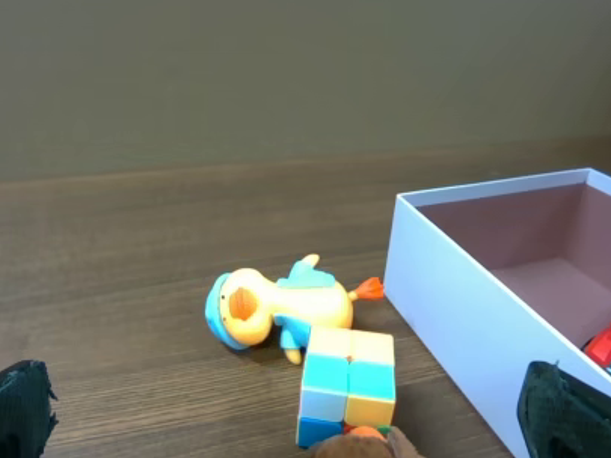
Input: Express the yellow duck toy's location in a fingertip-centered frame whose axes match the camera (x right, y down, z forward). Units: centimeters.
Output: (1.1, 2.6, 23.2)
